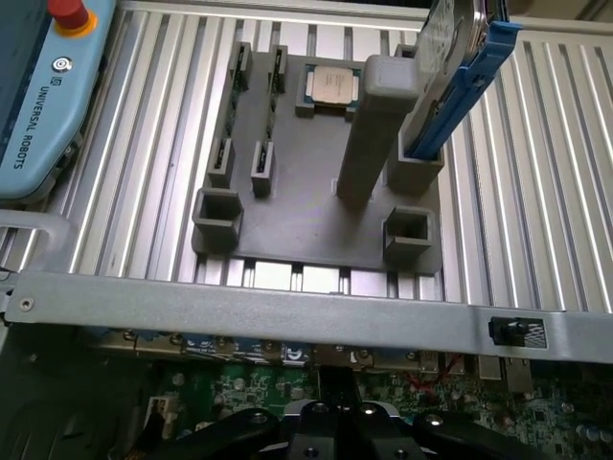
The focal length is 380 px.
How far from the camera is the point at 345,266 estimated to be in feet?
1.02

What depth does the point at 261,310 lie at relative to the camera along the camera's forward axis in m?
0.13

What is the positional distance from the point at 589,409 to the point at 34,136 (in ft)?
1.54

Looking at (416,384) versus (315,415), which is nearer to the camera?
(315,415)

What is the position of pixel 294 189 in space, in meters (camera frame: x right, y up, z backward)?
(-0.010, 0.040, -0.332)

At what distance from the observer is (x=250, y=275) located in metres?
0.31

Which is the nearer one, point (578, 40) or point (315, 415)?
point (315, 415)

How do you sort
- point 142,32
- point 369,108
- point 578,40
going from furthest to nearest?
1. point 578,40
2. point 142,32
3. point 369,108

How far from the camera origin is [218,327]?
12.4cm

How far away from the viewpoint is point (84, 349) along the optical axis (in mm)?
166

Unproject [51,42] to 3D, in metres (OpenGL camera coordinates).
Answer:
(-0.232, 0.175, -0.340)

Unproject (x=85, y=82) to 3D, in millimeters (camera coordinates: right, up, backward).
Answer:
(-194, 134, -329)

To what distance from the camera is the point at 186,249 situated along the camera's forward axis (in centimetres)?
31.3

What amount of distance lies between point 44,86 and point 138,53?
10.5 cm

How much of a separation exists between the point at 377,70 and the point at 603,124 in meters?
0.33

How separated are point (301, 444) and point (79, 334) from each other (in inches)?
4.69

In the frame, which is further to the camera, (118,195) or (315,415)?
(118,195)

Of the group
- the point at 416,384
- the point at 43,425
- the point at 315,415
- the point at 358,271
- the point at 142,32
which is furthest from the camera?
the point at 142,32

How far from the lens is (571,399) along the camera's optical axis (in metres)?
0.26

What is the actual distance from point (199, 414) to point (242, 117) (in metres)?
0.25

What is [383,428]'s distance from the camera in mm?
97

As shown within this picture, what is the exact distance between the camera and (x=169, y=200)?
332 millimetres

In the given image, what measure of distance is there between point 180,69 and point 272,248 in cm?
22.0
